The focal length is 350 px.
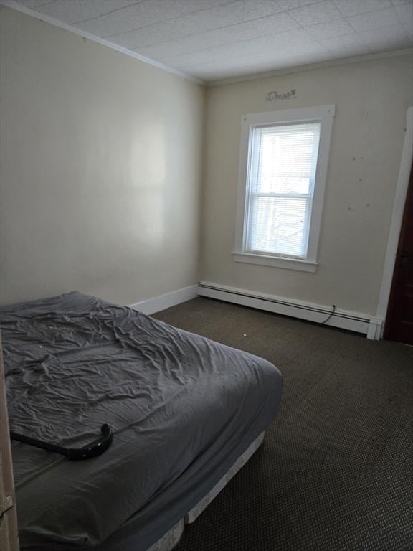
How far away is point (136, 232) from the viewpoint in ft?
12.1

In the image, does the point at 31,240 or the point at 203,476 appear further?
the point at 31,240

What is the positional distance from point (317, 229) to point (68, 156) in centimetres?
252

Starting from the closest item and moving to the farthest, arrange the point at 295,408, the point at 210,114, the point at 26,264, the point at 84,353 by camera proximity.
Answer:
the point at 84,353
the point at 295,408
the point at 26,264
the point at 210,114

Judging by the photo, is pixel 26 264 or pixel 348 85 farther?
pixel 348 85

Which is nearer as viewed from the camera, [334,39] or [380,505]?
[380,505]

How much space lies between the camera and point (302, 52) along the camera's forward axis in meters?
3.18

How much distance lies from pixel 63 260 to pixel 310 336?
246 centimetres

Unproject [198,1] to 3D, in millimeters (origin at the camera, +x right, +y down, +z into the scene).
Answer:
(-50, -1813, 2305)

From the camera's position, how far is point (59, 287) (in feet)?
9.98

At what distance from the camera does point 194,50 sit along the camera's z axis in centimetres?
319

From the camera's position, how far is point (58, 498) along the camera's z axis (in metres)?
1.00

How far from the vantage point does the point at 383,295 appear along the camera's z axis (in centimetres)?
342

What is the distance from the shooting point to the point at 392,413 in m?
2.30

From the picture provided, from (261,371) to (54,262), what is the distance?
6.78ft

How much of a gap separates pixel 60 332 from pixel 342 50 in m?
3.31

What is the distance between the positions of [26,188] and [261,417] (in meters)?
2.36

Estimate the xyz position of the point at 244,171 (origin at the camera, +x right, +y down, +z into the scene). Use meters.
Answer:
(0.45, -1.24, 4.14)

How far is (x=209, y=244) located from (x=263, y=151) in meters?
1.33

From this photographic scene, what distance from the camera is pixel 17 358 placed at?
5.92ft

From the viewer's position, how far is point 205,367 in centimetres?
176

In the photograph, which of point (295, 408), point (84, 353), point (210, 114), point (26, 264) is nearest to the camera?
point (84, 353)

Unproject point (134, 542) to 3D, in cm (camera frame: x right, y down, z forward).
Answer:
(-22, 83, 108)
